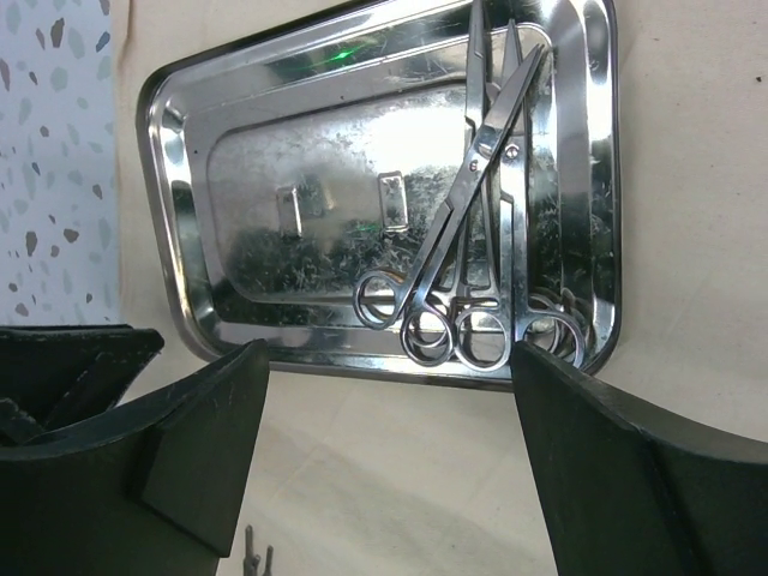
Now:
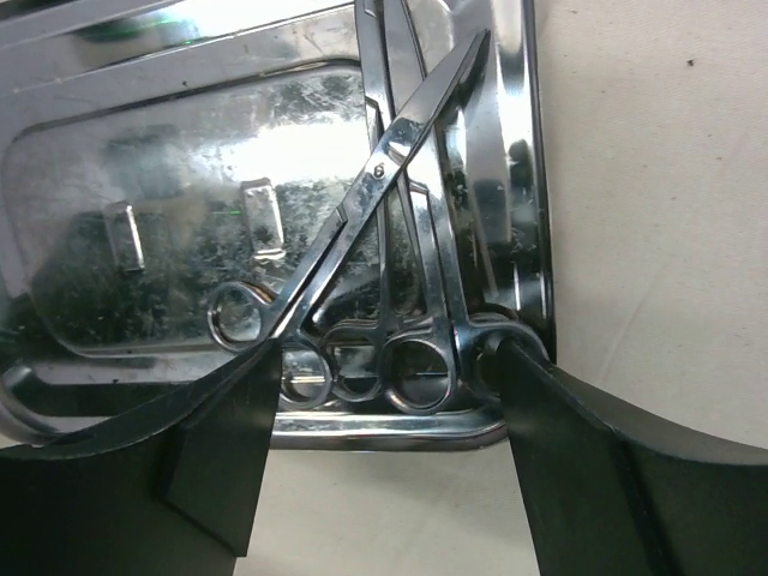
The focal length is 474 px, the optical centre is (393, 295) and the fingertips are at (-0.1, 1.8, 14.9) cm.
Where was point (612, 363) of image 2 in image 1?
[674, 332]
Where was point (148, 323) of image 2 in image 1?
[300, 278]
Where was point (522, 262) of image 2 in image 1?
[598, 242]
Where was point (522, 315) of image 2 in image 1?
[592, 289]
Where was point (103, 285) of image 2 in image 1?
[271, 248]
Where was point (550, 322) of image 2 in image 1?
[616, 296]
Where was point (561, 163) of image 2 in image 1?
[637, 162]
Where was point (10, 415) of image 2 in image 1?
[198, 341]
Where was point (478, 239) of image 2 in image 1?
[563, 223]
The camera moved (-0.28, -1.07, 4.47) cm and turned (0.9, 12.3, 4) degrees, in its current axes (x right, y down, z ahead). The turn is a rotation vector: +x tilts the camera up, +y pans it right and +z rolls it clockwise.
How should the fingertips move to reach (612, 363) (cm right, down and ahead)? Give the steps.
Same point in image 1: (674, 332)
Lens distortion: small
Corrected for the turn = (674, 332) rotated by (-0.9, -12.3, -4) degrees = (552, 321)
Disparity in x = 552 - 612 = -60 px
Pixels from centre = 552 - 393 = 159 px
Depth = (focal length · move right - pixels from centre · move ahead) / disparity = (474 · (-0.28) - 159 · 4.47) / (-60) = (-132.72 - 710.73) / (-60) = -843.45 / (-60) = 14.1 cm
Right of the camera = (x - centre x) · depth / focal length = (612 - 393) · 14.1 / 474 = 6.5 cm
Down from the camera = (y - centre y) · depth / focal length = (363 - 295) · 14.1 / 474 = 2.0 cm
From the fingertips = (right, down, depth) - fingertips = (6.5, 2.0, 14.1) - (-0.1, 1.8, 14.9) = (6.6, 0.2, -0.8) cm
If I closed now, would that point be between the fingertips? no
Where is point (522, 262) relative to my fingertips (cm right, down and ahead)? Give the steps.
Same point in image 1: (598, 242)
Lens distortion: small
Corrected for the turn = (598, 242) rotated by (-0.9, -12.3, -4) degrees = (482, 243)
Disparity in x = 482 - 522 = -40 px
Pixels from centre = 482 - 393 = 89 px
Depth = (focal length · move right - pixels from centre · move ahead) / disparity = (474 · (-0.28) - 89 · 4.47) / (-40) = (-132.72 - 397.83) / (-40) = -530.55 / (-40) = 13.3 cm
Right of the camera = (x - centre x) · depth / focal length = (522 - 393) · 13.3 / 474 = 3.6 cm
Down from the camera = (y - centre y) · depth / focal length = (262 - 295) · 13.3 / 474 = -0.9 cm
From the fingertips = (right, down, depth) - fingertips = (3.6, -0.9, 13.3) - (-0.1, 1.8, 14.9) = (3.7, -2.7, -1.6) cm
If I closed now, would that point be between the fingertips? no
